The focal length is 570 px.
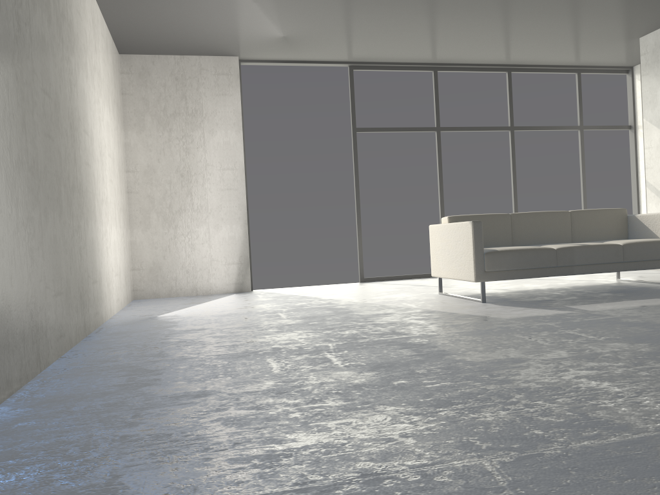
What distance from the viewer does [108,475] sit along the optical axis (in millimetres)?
1303

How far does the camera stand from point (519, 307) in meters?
3.74

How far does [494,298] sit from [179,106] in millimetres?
3713

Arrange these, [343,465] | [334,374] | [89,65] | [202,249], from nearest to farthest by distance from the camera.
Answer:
[343,465]
[334,374]
[89,65]
[202,249]

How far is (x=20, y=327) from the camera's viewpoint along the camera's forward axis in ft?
7.37

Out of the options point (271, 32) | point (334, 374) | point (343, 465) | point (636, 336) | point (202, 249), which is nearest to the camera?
point (343, 465)

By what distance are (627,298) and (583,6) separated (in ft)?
9.25

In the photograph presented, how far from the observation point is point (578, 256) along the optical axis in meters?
4.23

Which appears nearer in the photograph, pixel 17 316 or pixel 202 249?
pixel 17 316

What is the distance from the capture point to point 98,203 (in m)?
4.12

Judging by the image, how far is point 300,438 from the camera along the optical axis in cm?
148

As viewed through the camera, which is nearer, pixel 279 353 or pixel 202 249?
pixel 279 353

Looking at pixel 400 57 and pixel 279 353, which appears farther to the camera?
pixel 400 57

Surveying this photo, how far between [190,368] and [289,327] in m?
1.05

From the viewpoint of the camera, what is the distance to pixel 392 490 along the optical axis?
1.15 metres

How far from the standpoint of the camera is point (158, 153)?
5.88 metres

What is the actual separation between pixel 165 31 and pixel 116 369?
149 inches

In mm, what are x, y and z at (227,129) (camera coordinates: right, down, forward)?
(-1084, -1247, 6028)

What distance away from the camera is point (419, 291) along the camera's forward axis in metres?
5.22

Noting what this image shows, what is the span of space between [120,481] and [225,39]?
5000 millimetres

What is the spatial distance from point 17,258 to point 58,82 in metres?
1.30

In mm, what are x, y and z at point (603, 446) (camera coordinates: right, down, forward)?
(632, 460, 1321)

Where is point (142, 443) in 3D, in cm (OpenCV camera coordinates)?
(-49, 52, 150)
